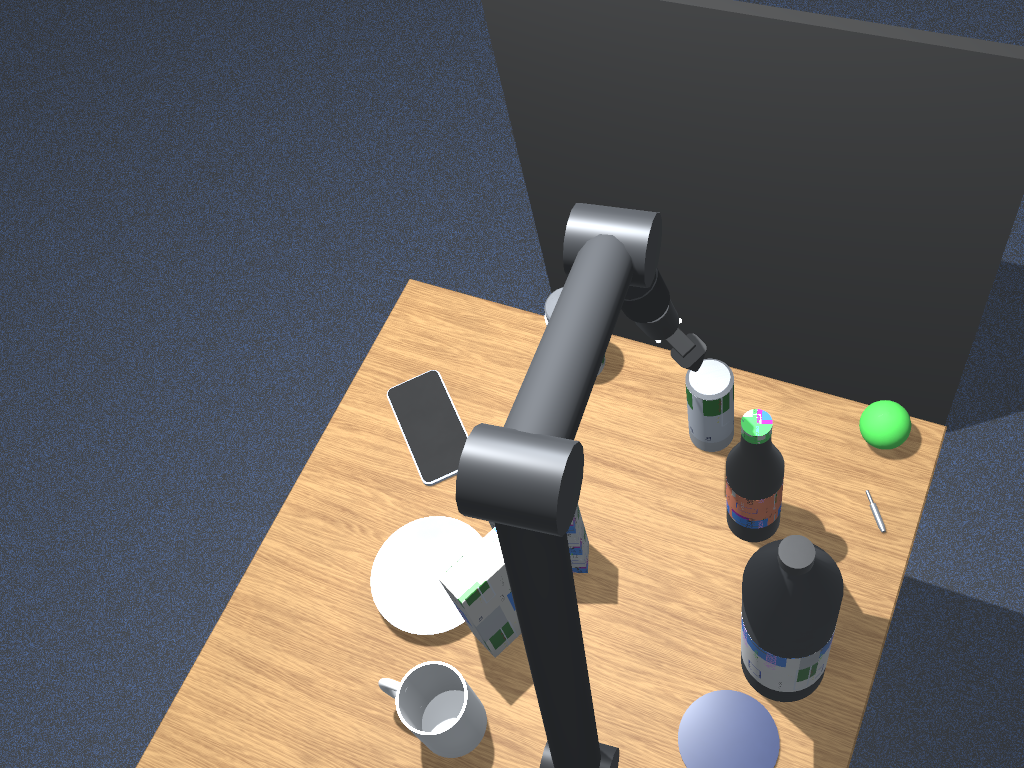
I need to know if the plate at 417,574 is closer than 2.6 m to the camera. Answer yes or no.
yes
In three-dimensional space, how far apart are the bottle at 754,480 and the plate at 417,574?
about 0.42 m
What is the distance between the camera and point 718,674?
about 1.19 m
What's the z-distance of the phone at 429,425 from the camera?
about 1.40 m
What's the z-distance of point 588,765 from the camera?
about 0.95 m
